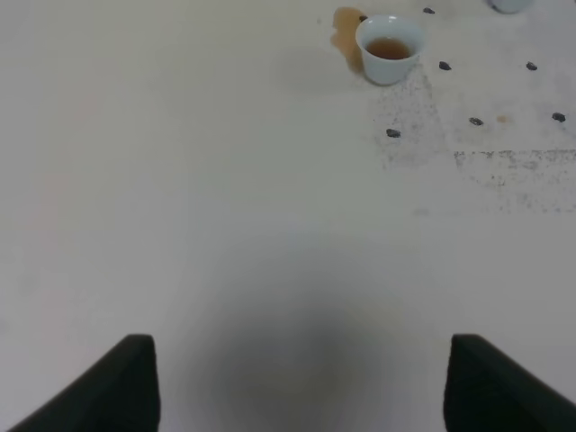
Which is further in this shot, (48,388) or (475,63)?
(475,63)

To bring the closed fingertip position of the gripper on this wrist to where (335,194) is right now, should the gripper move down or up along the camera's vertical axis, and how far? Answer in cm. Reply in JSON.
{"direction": "up", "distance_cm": 4.8}

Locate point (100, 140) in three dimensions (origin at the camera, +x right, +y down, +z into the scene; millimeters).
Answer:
(-151, -61, 430)

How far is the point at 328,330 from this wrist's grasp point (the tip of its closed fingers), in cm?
23.1

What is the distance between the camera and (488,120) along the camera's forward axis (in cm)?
45.8

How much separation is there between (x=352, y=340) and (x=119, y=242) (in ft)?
0.566

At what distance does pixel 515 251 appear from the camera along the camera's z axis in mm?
388

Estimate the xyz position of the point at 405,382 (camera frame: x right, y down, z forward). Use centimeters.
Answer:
(6.8, 9.9, 33.4)

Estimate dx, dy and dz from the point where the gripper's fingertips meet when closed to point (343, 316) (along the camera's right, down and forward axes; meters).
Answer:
(0.029, 0.033, 0.232)

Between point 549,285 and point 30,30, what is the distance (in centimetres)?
48.4

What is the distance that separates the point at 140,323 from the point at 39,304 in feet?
0.218

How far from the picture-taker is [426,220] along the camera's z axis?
1.313 ft

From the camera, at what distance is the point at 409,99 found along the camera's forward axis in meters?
0.469

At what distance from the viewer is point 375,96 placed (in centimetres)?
47.0

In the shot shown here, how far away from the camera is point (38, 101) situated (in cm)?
45.1

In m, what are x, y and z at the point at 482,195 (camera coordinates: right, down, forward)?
(0.143, -0.017, 0.415)

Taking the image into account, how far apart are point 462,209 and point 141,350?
1.109 feet

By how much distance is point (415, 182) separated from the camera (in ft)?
1.377

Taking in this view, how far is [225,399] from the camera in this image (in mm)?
323

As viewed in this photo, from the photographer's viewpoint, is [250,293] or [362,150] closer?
[250,293]

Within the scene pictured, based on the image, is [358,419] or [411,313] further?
[411,313]

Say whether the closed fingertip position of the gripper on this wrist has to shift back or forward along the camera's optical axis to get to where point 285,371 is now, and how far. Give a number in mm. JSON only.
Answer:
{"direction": "forward", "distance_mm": 211}

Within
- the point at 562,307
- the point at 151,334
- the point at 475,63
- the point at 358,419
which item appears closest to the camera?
the point at 358,419

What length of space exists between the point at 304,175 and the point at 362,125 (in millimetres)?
72

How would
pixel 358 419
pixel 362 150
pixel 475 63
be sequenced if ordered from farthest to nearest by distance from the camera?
pixel 475 63 → pixel 362 150 → pixel 358 419

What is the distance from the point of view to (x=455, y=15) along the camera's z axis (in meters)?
0.535
